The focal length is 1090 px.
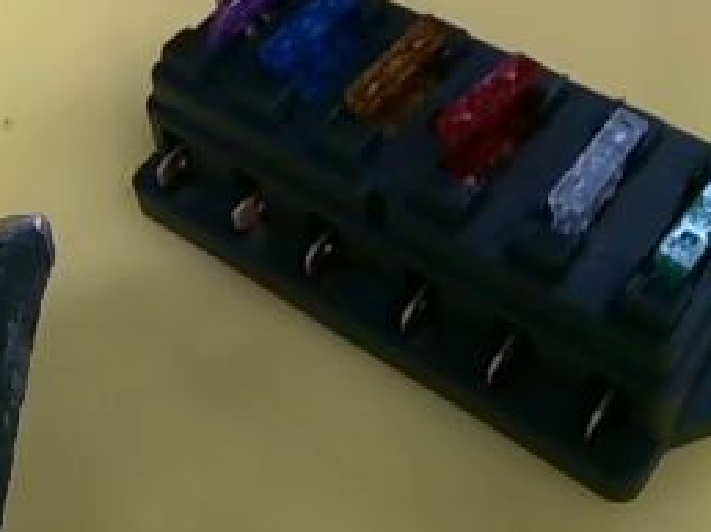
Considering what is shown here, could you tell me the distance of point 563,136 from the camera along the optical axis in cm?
15.9

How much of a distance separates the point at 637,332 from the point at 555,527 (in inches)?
1.27

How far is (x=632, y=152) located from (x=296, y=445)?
6.4 centimetres

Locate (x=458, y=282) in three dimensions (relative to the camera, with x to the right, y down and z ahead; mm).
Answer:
(14, 2, 154)

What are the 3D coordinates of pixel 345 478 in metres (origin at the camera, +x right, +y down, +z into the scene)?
(-0.002, 0.030, 0.159)

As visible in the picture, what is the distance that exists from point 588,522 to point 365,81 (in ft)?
0.23

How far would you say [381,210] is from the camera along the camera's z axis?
0.16 metres

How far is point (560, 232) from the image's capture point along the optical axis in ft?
0.48

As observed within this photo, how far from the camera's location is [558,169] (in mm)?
156

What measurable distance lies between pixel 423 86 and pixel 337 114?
0.01 metres

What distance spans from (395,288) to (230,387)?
3.0 centimetres

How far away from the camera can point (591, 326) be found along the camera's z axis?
0.14 metres

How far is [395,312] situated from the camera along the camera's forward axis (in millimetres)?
166

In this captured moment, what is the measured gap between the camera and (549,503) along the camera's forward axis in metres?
0.16

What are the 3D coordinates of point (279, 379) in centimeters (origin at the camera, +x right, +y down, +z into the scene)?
(-1.2, 1.7, 16.9)

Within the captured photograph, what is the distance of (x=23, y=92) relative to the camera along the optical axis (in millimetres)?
195

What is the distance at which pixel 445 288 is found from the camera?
0.518 ft
